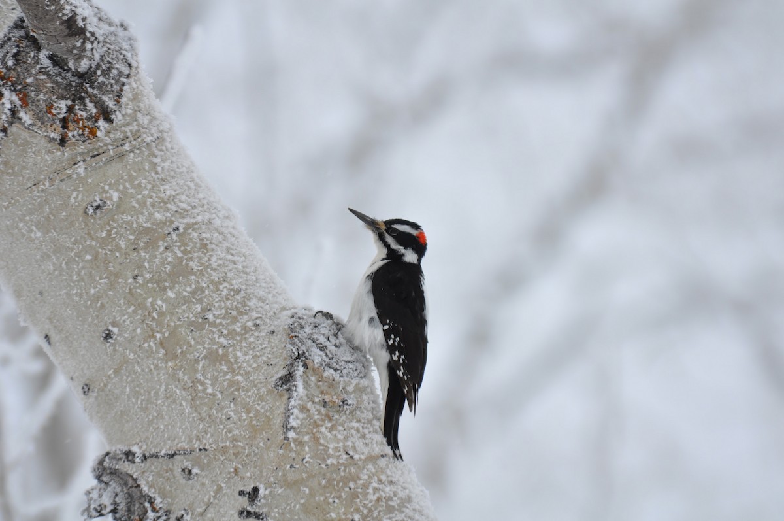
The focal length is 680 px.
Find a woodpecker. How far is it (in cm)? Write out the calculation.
Position in the image: (392, 316)
Edges: (391, 219), (395, 457)
Apparent span = √((395 - 391)² + (457 - 219)²) = 238 px
Actual span ≈ 20.5 cm
Distance from the camera = focal length · actual span / apparent span = 680 · 20.5 / 238 = 58.6 cm
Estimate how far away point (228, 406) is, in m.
0.31
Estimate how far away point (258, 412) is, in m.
0.32
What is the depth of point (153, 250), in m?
0.32
